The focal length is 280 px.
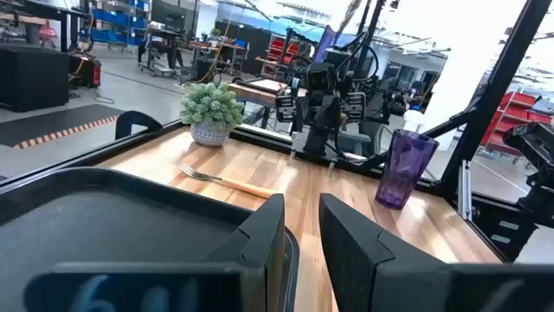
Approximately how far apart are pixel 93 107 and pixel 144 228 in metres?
3.743

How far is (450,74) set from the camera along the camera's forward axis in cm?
443.1

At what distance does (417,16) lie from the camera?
14.491 feet

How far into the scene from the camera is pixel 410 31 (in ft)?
14.777

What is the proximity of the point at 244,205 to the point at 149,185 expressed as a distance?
0.150 metres

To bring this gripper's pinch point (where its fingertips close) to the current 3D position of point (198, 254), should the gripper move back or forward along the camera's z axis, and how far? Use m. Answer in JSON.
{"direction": "forward", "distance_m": 0.225}

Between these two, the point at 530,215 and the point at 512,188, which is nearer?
the point at 530,215

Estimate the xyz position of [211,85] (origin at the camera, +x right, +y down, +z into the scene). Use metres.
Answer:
(-0.158, -0.172, 0.658)

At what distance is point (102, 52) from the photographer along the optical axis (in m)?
5.451

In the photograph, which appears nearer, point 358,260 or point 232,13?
point 358,260

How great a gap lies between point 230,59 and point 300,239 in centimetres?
478.4

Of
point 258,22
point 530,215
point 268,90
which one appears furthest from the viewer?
point 258,22

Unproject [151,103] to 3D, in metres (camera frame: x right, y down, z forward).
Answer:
(-1.754, -0.753, 3.830)

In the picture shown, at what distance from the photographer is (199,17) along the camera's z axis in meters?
4.870

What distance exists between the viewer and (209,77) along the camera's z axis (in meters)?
4.794

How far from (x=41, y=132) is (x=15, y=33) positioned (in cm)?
164.7

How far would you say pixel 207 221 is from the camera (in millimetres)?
398

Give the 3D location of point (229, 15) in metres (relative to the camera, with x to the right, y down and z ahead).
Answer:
(-0.825, -2.402, 4.679)

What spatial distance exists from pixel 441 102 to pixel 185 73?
447.8cm

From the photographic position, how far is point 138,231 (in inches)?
13.60

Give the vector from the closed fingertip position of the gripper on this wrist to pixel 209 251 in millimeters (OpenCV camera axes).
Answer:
(-95, 95, 234)

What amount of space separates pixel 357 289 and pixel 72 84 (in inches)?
182.00

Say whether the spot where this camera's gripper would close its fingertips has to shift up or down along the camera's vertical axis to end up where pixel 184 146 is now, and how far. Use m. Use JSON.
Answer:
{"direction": "up", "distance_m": 0.048}

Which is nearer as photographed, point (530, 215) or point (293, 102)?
point (293, 102)

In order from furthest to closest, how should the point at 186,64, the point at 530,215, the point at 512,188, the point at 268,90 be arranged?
1. the point at 186,64
2. the point at 512,188
3. the point at 268,90
4. the point at 530,215

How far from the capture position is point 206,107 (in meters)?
0.623

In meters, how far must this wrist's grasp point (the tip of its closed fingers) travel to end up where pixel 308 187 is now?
0.492
